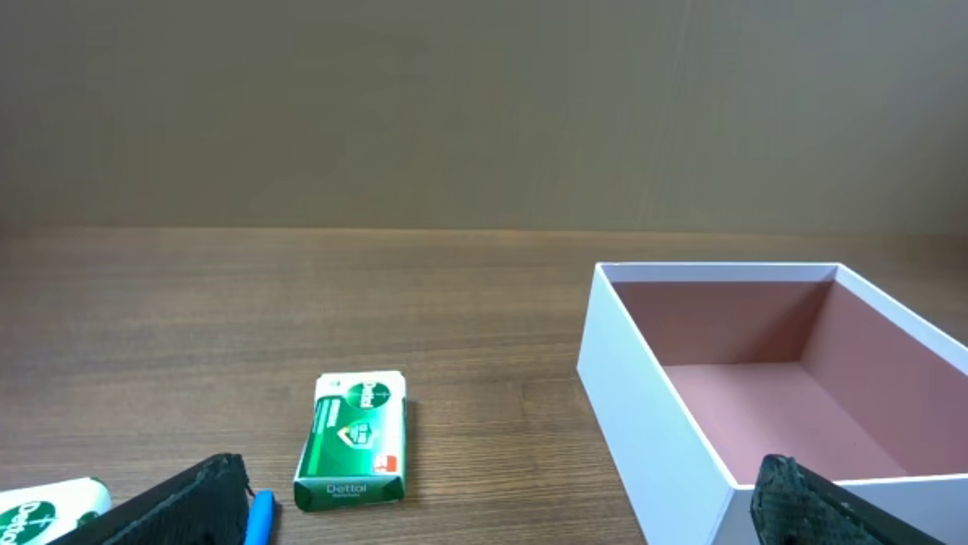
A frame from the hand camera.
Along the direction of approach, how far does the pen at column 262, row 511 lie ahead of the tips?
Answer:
12.3 cm.
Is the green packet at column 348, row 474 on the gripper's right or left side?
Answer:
Left.
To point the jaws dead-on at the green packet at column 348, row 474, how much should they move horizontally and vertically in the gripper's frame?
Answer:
8.1 cm to the left / 13.5 cm down.
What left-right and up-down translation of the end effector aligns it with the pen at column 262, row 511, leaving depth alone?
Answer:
12.4 cm to the left / 14.8 cm down.
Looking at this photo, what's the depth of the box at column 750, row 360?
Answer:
42.6 cm.
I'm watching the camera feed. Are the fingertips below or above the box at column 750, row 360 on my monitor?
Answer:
Below.
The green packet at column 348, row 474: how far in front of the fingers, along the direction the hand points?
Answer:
13.6 cm.
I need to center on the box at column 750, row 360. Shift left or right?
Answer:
Right.
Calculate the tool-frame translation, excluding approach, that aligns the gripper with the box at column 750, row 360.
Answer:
20.0 cm to the right / 16.3 cm down.
